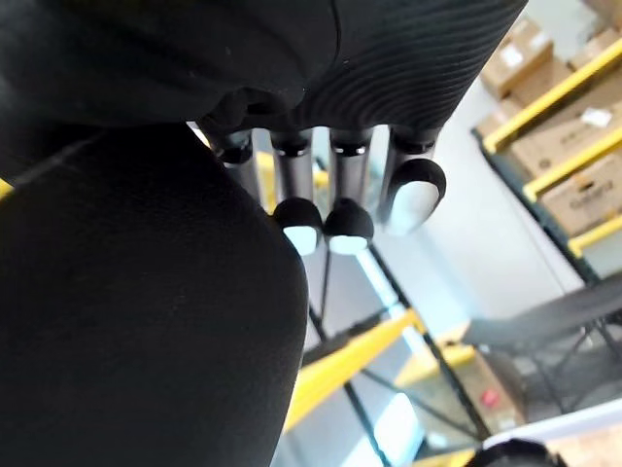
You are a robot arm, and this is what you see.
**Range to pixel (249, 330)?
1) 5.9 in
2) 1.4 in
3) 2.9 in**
3

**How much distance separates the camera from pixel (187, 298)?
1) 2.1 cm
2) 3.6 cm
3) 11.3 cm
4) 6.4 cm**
4

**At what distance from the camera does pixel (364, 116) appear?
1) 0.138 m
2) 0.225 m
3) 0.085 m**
3

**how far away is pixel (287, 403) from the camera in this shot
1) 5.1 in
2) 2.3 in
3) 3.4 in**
3

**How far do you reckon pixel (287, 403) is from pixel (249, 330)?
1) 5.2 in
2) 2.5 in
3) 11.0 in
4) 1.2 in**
4

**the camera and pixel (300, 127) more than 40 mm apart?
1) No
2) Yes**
2

